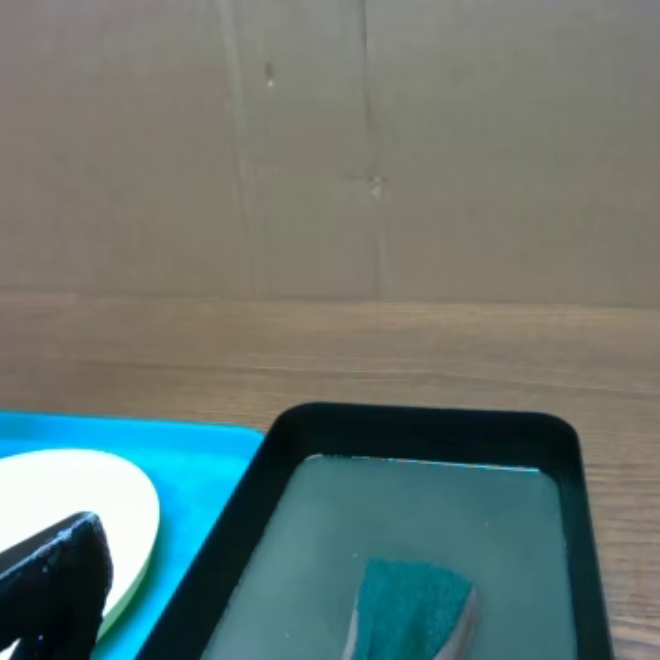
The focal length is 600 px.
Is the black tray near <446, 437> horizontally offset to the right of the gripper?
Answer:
yes
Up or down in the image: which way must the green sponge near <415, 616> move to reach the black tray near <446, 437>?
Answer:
up
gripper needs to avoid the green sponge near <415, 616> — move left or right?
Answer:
left
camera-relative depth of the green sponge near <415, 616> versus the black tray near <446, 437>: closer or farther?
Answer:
closer
